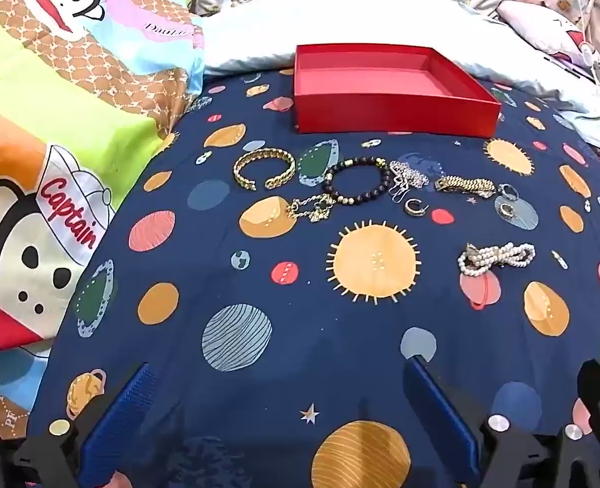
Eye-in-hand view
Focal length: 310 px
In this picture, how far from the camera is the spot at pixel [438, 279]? 0.204 m.
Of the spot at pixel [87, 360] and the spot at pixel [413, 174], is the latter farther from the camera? Yes.
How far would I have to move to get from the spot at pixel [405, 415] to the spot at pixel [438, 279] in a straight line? 0.098 m.
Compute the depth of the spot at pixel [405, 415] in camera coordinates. 0.149 m.
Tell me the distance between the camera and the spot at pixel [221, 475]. 0.131 m.
